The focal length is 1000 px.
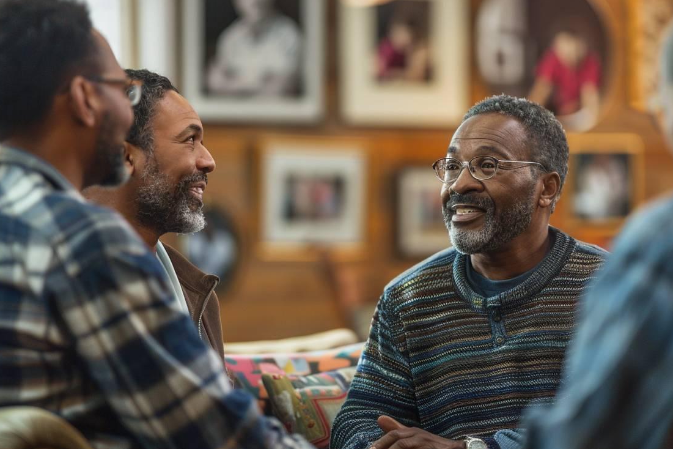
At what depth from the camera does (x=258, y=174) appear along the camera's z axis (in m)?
6.56

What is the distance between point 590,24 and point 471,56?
93cm

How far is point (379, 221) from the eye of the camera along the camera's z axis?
6.78 metres

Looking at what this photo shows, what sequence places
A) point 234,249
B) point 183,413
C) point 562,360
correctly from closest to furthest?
point 183,413 < point 562,360 < point 234,249

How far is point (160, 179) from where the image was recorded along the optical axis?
3.13 metres

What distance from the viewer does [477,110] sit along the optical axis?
121 inches

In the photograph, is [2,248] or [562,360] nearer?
[2,248]

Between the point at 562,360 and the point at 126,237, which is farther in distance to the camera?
the point at 562,360

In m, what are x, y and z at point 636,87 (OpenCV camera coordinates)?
(2.17, -0.99, 7.19)

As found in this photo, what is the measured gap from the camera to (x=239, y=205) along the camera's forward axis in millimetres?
6549

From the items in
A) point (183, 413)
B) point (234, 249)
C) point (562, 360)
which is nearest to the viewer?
point (183, 413)

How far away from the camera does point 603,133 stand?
7103 millimetres

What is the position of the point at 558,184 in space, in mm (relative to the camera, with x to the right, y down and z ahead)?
(693, -125, 3098)

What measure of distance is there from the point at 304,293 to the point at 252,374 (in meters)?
3.34

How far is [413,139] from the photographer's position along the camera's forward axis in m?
6.82

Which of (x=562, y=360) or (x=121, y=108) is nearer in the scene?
(x=121, y=108)

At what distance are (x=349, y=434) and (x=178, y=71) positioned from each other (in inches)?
162

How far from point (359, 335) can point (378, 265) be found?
69 centimetres

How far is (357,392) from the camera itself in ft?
9.60

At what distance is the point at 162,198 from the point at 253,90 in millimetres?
3519

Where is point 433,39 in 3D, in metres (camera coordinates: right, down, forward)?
(0.67, -1.27, 6.87)

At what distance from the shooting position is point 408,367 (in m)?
2.91

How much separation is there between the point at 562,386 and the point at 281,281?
400 centimetres
